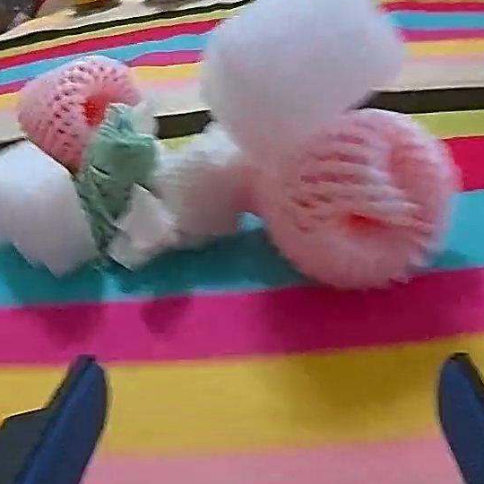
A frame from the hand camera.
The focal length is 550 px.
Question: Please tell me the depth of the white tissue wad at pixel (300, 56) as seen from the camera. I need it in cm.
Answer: 18.6

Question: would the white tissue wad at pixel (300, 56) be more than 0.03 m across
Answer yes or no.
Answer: Yes

